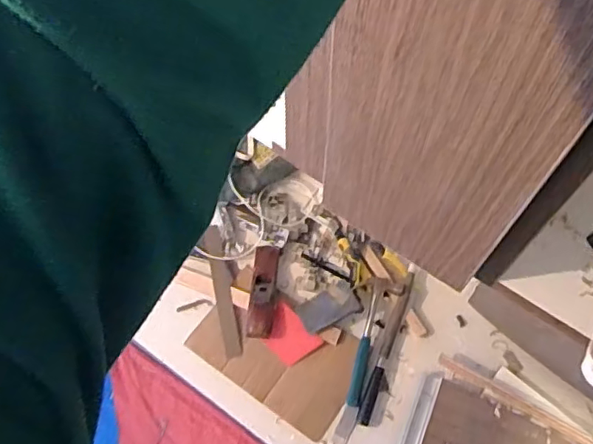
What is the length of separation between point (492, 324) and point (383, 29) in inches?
36.22

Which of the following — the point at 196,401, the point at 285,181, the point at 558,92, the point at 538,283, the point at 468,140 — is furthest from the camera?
the point at 196,401

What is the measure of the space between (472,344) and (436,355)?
0.247ft

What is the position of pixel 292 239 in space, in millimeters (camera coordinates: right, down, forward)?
(-7, 37, 1211)

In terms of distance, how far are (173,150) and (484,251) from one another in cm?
35.3

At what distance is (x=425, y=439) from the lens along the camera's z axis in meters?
1.021

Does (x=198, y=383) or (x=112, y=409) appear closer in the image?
(x=198, y=383)

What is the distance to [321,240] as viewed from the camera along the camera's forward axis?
1218mm

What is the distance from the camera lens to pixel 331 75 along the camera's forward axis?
40.9cm

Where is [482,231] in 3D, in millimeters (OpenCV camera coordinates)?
(145, 8, 448)

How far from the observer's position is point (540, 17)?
0.888 ft

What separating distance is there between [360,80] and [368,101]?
0.060ft

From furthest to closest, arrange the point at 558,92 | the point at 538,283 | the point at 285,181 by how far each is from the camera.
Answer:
the point at 285,181
the point at 538,283
the point at 558,92

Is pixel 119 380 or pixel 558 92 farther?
pixel 119 380

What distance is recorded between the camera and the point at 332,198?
21.99 inches

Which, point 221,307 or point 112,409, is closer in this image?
point 221,307

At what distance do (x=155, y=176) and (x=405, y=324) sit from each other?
1008 millimetres

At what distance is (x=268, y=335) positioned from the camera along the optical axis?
1.098m

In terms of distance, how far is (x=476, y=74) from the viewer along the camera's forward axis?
0.324 metres

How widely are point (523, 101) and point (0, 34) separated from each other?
0.889 feet

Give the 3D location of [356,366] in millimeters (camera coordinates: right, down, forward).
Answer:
(114, 276, 1100)

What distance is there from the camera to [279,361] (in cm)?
111.4

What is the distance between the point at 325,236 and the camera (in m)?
1.222
